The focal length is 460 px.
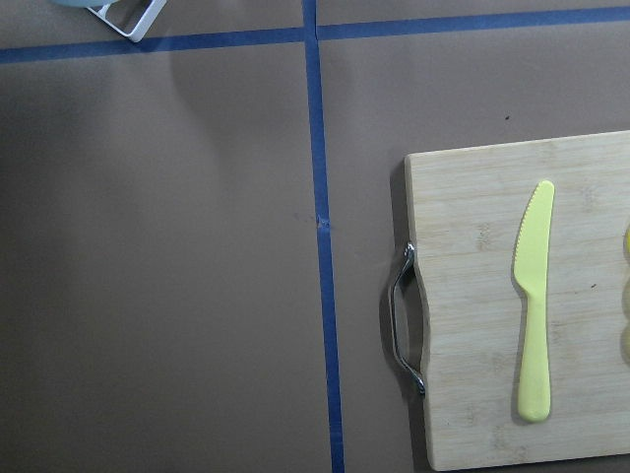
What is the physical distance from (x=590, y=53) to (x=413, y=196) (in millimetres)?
161

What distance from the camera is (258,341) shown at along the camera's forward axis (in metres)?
0.342

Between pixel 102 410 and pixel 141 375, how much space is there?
40mm

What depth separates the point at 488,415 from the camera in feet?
1.099

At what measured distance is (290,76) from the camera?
0.323m

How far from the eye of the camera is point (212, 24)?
319 mm

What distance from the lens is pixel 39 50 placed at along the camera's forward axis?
0.319 m

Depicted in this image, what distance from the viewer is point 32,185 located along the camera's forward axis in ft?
1.075

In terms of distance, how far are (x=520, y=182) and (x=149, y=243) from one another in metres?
0.267

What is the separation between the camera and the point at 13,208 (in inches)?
12.94

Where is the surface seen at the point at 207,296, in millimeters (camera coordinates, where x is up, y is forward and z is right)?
(-42, 338, -80)

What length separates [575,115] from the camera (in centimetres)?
32.6

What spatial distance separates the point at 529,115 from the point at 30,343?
40.0 centimetres

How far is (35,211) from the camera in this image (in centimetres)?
32.9

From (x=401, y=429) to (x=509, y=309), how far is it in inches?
4.78

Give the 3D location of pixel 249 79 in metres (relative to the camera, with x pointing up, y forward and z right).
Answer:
(0.113, 0.323, -0.046)

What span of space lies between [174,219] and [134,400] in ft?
0.461

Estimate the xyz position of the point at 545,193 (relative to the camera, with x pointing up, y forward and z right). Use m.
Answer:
(0.032, 0.318, 0.160)

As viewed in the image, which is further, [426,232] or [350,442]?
[350,442]

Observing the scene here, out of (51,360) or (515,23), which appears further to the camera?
(51,360)
